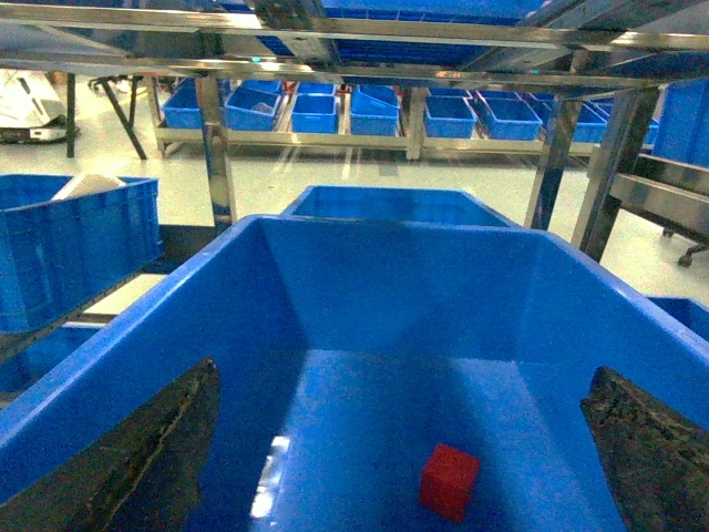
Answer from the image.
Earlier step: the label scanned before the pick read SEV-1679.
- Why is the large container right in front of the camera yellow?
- It's actually blue.
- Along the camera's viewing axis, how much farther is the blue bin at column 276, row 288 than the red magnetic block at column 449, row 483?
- 20.8 cm
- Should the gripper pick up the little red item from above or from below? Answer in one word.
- Above
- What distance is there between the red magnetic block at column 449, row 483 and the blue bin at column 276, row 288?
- 30.1 cm
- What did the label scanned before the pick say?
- The scanned label read SEV-1679.
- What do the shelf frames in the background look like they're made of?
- They appear to be made of shiny metal.
